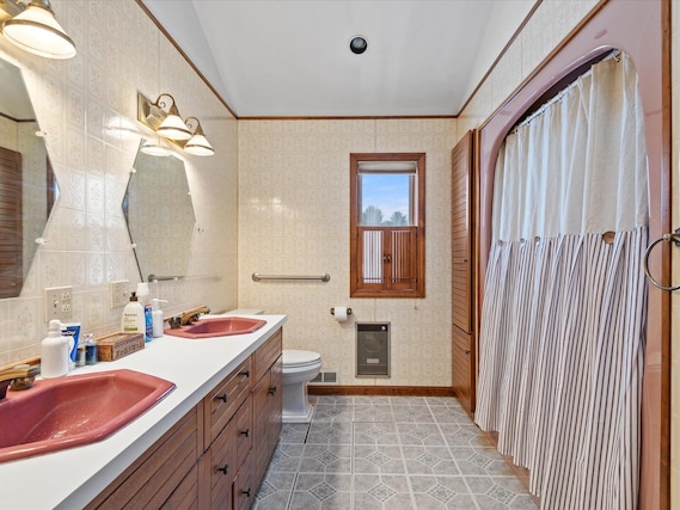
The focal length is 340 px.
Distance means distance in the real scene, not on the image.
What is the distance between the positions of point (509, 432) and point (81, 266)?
209 centimetres

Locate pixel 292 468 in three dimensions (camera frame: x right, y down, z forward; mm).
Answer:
(-265, 1198, 1894)

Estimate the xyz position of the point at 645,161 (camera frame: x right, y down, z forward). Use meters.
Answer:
(0.96, -0.29, 1.02)

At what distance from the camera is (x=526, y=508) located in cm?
158

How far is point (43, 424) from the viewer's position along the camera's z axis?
0.88 meters

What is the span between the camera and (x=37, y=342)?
110cm

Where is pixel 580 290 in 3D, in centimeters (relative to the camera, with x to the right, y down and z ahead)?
(93, 14, 127)

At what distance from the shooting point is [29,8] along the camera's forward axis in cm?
93

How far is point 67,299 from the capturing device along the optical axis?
120 cm

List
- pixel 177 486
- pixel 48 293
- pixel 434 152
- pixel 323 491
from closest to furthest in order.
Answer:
pixel 177 486 → pixel 48 293 → pixel 323 491 → pixel 434 152

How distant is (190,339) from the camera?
154cm

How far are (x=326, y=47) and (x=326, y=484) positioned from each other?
110 inches

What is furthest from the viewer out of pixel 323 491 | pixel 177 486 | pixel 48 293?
pixel 323 491

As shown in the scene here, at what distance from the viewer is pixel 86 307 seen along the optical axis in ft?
4.25

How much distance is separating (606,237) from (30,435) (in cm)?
183

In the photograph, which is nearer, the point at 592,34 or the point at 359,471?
the point at 592,34

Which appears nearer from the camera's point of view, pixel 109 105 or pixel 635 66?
pixel 635 66

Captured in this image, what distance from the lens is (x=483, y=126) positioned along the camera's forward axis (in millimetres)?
2262

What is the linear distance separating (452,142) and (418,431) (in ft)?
7.58

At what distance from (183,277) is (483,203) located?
1.96 m

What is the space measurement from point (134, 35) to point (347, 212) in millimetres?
1815

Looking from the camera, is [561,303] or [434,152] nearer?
[561,303]

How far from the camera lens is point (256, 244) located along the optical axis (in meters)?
2.99
